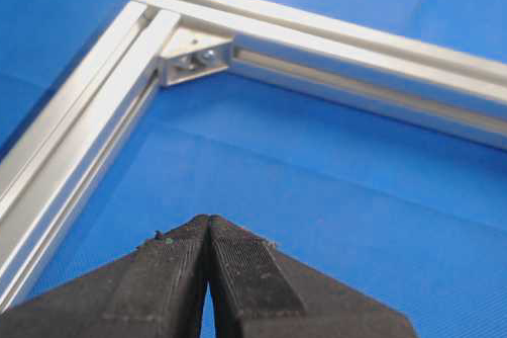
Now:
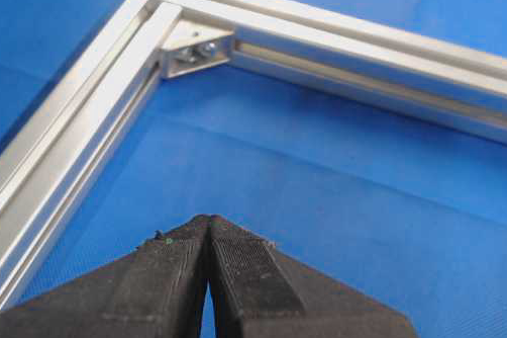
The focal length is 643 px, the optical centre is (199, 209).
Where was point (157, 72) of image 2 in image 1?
[155, 80]
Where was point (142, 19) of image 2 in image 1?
[141, 27]
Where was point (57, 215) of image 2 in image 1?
[56, 222]
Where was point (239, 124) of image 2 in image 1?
[239, 132]
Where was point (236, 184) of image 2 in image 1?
[236, 192]
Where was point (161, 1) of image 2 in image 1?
[160, 9]
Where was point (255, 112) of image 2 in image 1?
[254, 119]
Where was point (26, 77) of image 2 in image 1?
[26, 85]
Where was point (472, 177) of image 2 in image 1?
[472, 184]
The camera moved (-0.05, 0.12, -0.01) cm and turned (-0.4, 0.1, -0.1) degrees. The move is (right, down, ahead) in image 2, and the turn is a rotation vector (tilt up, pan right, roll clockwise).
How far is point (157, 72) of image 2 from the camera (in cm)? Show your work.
In image 1: (155, 80)
Lens distortion: small
Corrected for the turn = (155, 80) rotated by (0.4, -0.1, 0.1) degrees = (154, 75)
Parallax in x = 154 - 157 = -3 px, too small to triangulate
Estimated depth ≈ 32.1 cm
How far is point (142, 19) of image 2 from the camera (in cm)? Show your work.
In image 1: (141, 27)
Lens distortion: small
Corrected for the turn = (141, 27) rotated by (0.4, -0.1, 0.1) degrees = (140, 22)
Parallax in y = 22 - 19 = 3 px, too small to triangulate
Estimated depth ≈ 33.1 cm
